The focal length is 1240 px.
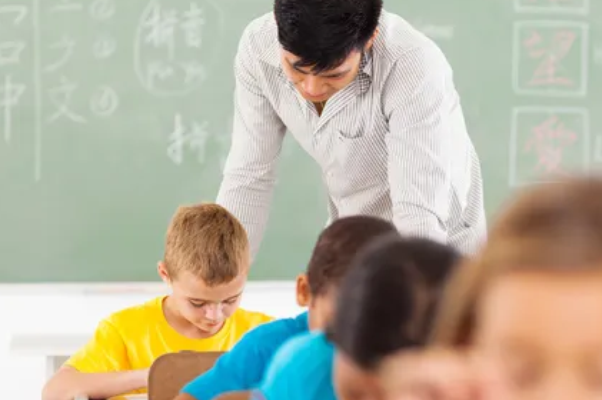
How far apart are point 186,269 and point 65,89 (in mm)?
1318

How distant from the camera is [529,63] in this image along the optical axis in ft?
14.6

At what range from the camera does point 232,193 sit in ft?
11.1

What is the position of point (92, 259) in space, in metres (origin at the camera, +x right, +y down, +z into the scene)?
(-0.70, 0.20, 4.16)

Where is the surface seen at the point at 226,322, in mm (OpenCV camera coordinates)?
(-200, 328, 3325)

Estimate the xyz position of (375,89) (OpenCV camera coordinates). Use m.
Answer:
(0.17, -0.26, 2.87)

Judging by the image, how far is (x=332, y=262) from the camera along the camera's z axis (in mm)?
2019

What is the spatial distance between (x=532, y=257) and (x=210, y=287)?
2.26m

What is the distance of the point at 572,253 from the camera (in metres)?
0.83

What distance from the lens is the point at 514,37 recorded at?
14.5 feet

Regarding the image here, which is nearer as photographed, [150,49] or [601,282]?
[601,282]

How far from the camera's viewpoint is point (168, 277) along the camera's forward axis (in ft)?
10.5

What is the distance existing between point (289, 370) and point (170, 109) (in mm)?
2694

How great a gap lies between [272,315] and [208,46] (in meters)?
0.95

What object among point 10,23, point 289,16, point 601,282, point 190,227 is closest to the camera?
point 601,282

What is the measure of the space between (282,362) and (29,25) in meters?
2.73

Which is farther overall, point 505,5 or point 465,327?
point 505,5

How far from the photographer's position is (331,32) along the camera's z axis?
97.3 inches

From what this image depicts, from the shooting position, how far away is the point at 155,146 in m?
4.22

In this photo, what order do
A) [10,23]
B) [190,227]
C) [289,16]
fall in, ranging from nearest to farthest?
1. [289,16]
2. [190,227]
3. [10,23]

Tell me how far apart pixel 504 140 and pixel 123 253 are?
1405mm

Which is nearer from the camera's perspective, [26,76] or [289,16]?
[289,16]

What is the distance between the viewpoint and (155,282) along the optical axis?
13.8 feet
